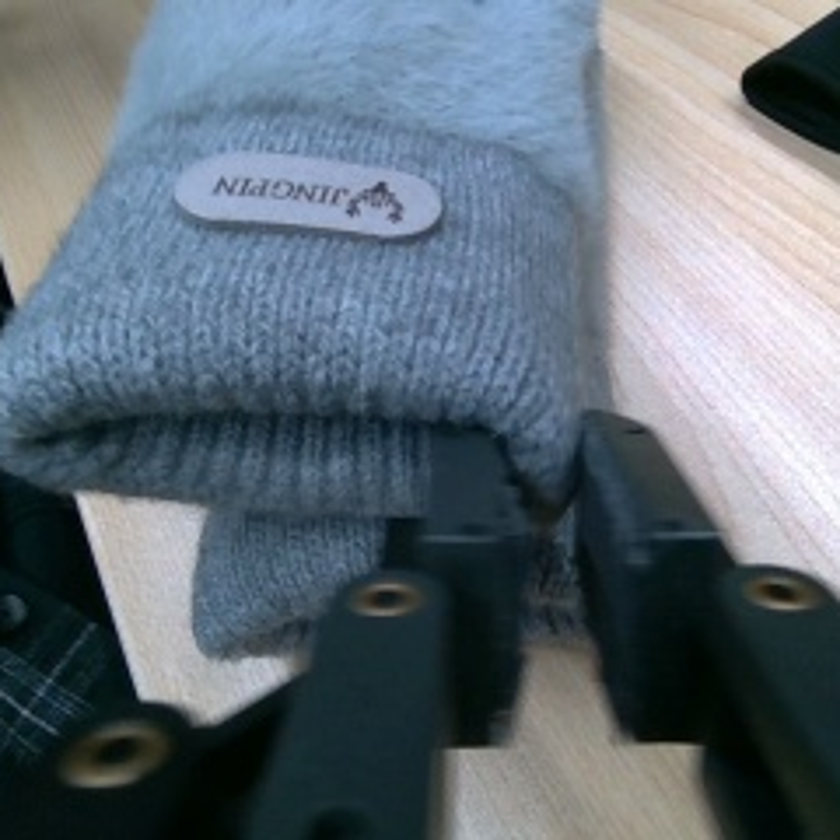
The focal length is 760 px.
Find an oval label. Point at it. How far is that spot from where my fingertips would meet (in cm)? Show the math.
Where the fingertips would meet: at (535, 463), depth ≈ 11.2 cm
Oval label: at (246, 187), depth ≈ 9.6 cm
Ahead = object depth - fingertip depth = 9.6 - 11.2 = -1.6 cm
Right of the fingertips ≈ -3.8 cm
Down from the fingertips ≈ -3.6 cm
Total distance = √(ahead² + right² + down²) = √((-1.6)² + (-3.8)² + (-3.6)²) = 5.5 cm
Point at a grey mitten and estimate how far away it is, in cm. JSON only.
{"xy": [236, 355], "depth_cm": 8.5}
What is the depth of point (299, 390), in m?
0.087
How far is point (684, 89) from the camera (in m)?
0.220
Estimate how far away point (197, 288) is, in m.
0.087
